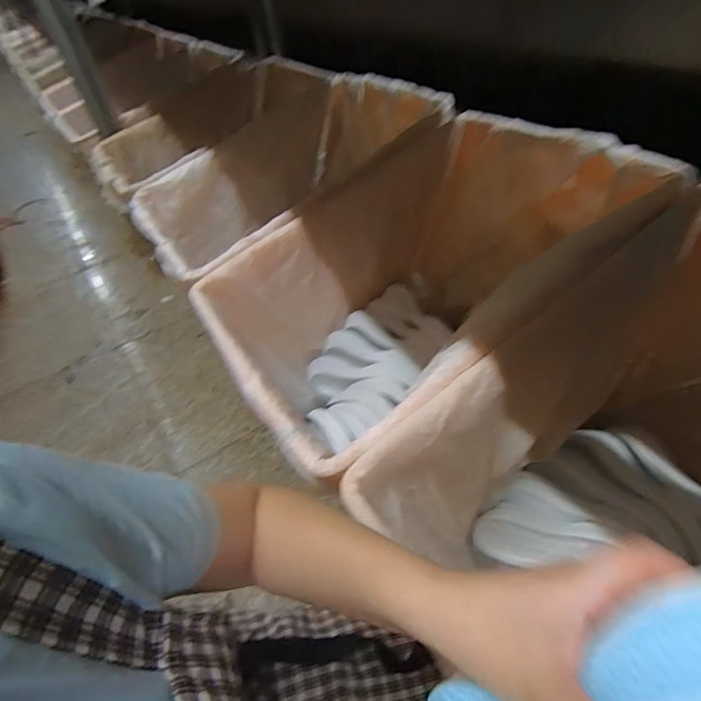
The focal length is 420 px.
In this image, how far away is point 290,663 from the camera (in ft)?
1.384

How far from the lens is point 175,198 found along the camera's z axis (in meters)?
1.062

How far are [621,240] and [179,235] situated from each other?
1.005 meters

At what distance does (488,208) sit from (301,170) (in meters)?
0.617

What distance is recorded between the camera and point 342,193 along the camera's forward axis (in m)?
0.800

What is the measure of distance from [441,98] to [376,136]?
0.913 ft

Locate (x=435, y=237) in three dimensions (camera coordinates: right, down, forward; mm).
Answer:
(181, -235, 863)

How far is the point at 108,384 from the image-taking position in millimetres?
1327

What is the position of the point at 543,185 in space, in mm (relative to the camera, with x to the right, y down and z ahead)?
(342, -291, 722)

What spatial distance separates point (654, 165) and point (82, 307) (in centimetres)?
185.3

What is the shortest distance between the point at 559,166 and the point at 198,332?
3.790 ft

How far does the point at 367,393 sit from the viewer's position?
0.851m

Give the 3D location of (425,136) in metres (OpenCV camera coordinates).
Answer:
(0.155, -0.435, 0.847)

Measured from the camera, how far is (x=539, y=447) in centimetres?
60.0

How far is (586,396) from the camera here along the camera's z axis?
0.543 m

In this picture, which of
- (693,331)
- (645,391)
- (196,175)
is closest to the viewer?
(693,331)

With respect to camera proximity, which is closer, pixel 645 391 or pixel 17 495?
pixel 17 495

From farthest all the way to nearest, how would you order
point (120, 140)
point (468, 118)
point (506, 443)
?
point (120, 140) → point (468, 118) → point (506, 443)

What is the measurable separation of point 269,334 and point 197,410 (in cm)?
49.9

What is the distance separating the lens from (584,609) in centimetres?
17.8

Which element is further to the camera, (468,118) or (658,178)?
(468,118)

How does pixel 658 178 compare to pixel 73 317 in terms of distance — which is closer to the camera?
pixel 658 178

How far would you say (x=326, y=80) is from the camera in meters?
1.159
